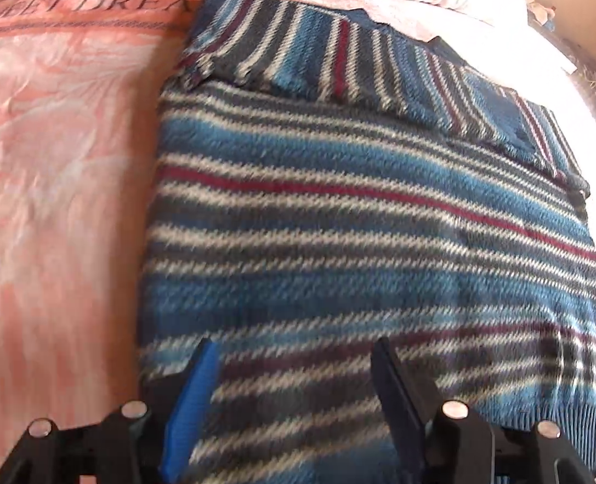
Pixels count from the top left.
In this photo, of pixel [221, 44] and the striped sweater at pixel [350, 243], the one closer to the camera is the striped sweater at pixel [350, 243].
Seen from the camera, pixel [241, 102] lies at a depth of 24.2 centimetres.
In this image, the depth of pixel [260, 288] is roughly 18.7 centimetres.
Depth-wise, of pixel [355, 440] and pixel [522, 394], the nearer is pixel [355, 440].
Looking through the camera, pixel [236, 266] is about 18.8 centimetres away.
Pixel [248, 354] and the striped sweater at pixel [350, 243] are 9.5 centimetres apart.
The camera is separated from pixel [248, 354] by 16.9 centimetres.
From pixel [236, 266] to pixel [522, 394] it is 24.6 centimetres.
